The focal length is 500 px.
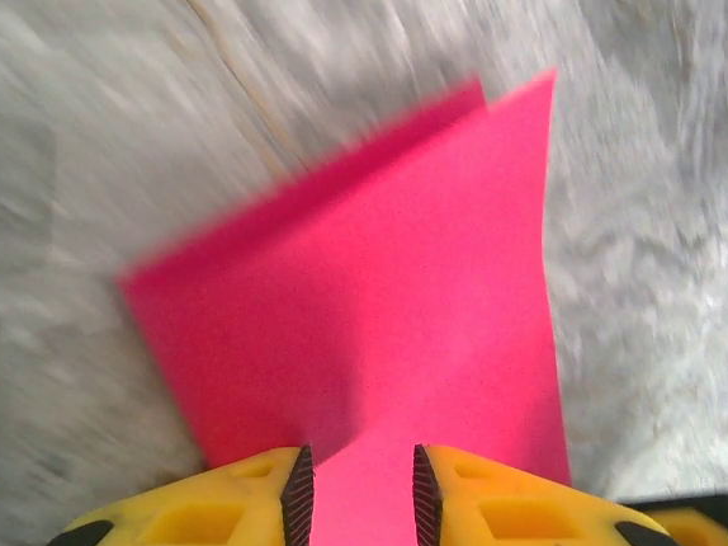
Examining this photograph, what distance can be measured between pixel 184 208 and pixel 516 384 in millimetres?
106

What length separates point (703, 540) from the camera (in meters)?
0.140

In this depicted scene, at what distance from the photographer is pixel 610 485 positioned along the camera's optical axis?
7.81 inches

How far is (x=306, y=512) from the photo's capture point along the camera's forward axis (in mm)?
87

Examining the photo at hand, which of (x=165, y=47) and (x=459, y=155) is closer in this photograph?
(x=165, y=47)

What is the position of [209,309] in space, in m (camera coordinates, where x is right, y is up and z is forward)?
(-0.024, -0.006, 0.079)

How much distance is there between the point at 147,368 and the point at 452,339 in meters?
0.070

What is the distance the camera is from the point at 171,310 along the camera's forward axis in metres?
0.075

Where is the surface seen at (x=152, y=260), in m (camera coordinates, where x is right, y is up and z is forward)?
(-0.031, 0.002, 0.073)

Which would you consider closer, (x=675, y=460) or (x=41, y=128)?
(x=41, y=128)

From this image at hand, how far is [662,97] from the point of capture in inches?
7.24

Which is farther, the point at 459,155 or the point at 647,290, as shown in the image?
the point at 647,290

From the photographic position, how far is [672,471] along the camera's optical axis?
9.85 inches

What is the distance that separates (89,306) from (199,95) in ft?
0.114

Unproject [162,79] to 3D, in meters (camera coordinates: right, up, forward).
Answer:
(-0.029, 0.028, 0.071)

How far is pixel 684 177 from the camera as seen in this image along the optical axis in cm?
20.7

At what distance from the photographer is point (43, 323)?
6.4 cm

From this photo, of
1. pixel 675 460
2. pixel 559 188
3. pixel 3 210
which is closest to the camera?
pixel 3 210

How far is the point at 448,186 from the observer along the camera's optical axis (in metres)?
0.112

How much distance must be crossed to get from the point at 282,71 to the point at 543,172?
84 mm

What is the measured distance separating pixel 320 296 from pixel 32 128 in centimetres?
5.1

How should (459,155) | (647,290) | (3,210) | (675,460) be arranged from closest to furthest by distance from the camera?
(3,210) → (459,155) → (647,290) → (675,460)

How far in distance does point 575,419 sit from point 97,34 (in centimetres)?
17.1
